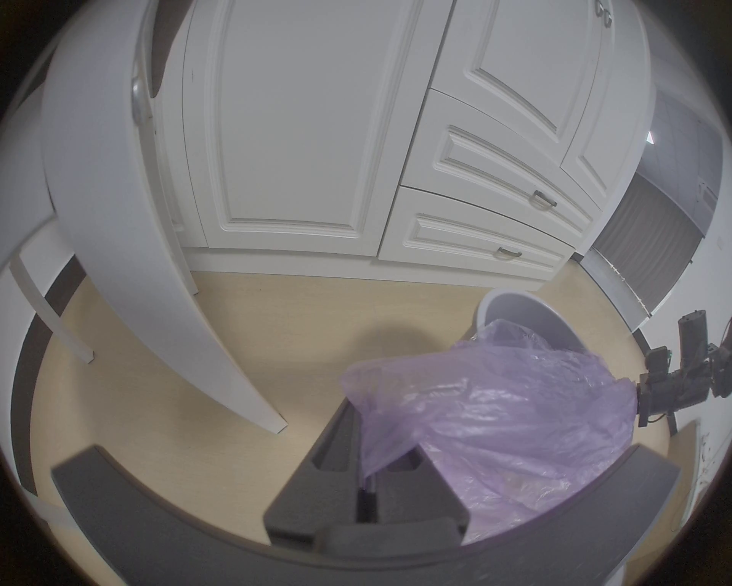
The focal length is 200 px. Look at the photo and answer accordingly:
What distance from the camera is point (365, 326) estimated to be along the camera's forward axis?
43.5cm

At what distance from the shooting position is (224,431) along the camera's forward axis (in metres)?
0.229

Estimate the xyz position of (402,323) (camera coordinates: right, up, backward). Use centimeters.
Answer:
(8.8, -7.2, -46.2)

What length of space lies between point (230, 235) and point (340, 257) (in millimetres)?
256

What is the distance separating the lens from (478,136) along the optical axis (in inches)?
10.90

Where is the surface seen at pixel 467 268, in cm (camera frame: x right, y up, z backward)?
(29.8, 7.3, -54.1)

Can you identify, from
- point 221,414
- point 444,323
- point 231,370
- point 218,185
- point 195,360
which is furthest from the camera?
point 444,323

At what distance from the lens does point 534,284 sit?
67.0 cm

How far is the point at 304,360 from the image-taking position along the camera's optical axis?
35.2 cm

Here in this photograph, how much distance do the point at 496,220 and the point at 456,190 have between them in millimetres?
154

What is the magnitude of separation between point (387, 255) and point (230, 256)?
38.2 cm

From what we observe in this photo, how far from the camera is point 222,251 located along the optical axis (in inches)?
15.79

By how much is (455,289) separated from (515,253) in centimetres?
21.7

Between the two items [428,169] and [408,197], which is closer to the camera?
[428,169]

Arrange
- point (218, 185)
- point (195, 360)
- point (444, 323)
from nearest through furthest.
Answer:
point (195, 360), point (218, 185), point (444, 323)

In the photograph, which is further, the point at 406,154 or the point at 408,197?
the point at 408,197

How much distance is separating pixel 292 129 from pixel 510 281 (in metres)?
0.789

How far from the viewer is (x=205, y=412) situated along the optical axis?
0.779ft

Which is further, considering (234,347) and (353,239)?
(353,239)

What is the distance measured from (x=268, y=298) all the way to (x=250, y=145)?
31.6cm

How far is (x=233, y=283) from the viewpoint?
0.436 meters

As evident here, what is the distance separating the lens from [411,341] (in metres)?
0.432

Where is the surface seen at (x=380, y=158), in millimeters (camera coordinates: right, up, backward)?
(26, 238, -307)
